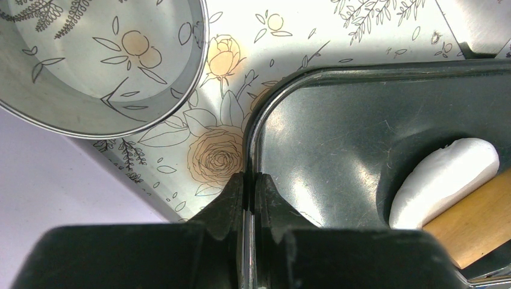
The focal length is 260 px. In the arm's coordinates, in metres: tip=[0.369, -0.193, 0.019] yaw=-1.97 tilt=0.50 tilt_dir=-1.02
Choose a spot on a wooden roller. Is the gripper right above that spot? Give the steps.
Wooden roller: pixel (470, 228)
Spot straight below the gripper: (248, 171)
Gap right in the image: about 0.164 m
Gap up in the image: about -0.059 m
Image right, in the arm's axes = (cos(yaw), sin(yaw)) = (cos(-1.97), sin(-1.97)) = (-0.389, -0.921)
Image up, in the arm's axes = (-sin(yaw), cos(yaw)) = (0.921, -0.389)
Move = gap right * image right + gap up * image up = 0.164 * (-0.389, -0.921) + (-0.059) * (0.921, -0.389) = (-0.118, -0.128) m
Target = tip + move = (0.369, -0.193) + (-0.118, -0.128) = (0.251, -0.321) m
Length of the move = sqrt((-0.118)^2 + (-0.128)^2) = 0.174 m
Lined up (within 0.02 m)? 0.174 >= 0.02, so no
